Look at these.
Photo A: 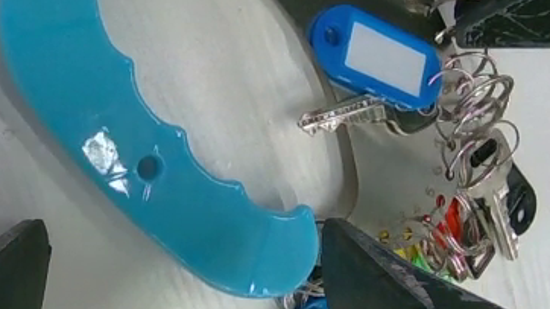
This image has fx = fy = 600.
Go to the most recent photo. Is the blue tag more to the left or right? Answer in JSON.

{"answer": "right"}

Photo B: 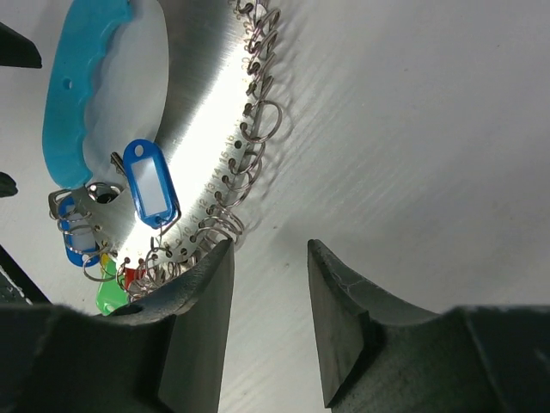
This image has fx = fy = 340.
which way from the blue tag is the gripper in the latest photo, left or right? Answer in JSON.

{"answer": "right"}

